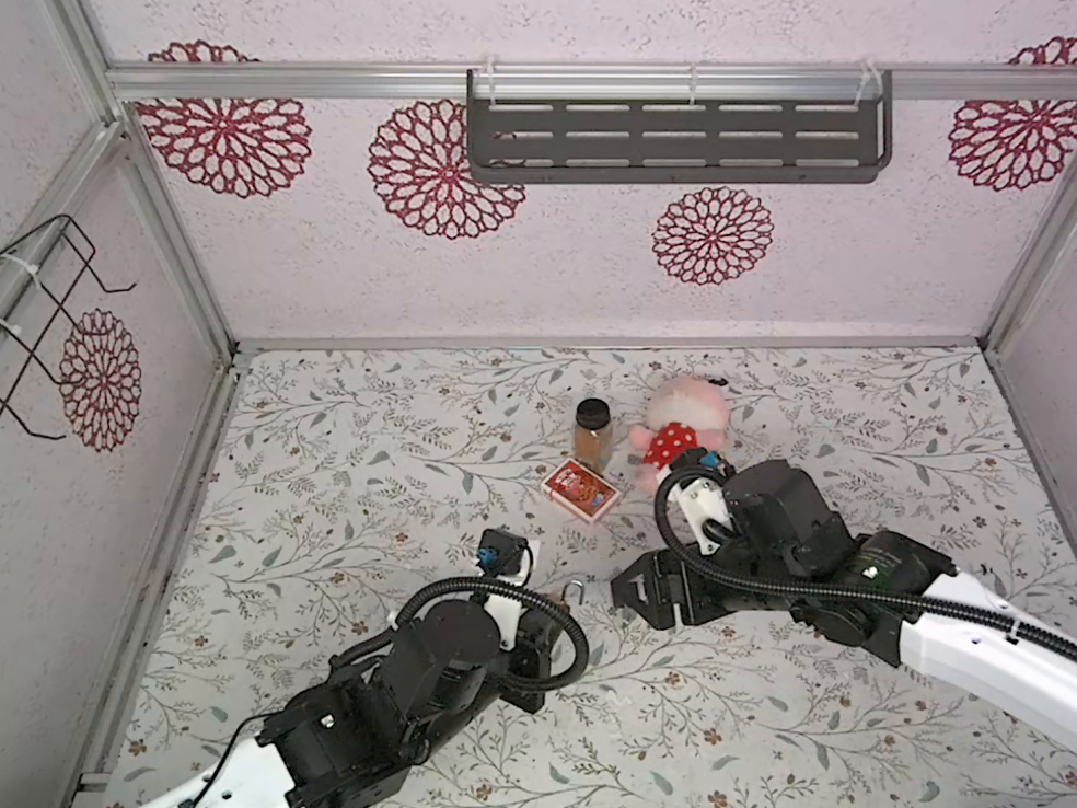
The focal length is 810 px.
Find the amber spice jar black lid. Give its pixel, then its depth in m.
(592, 427), 1.023 m
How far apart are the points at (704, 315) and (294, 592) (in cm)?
71.0
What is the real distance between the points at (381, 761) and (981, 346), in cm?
109.6
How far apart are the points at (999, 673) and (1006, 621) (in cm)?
3.3
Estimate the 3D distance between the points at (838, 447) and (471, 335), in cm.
57.2
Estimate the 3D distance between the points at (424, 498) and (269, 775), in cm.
56.2
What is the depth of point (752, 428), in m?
1.142
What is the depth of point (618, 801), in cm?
82.7
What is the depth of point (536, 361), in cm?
122.3
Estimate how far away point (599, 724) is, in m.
0.875
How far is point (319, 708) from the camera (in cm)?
55.5
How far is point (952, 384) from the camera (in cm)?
118.8
